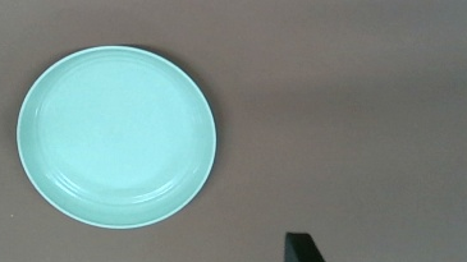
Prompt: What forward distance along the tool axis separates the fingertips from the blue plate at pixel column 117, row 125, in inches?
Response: 13.6 in

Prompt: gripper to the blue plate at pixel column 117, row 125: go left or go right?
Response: Left

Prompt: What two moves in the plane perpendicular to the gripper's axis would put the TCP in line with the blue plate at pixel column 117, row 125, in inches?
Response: 1.8 in left, then 1.8 in down

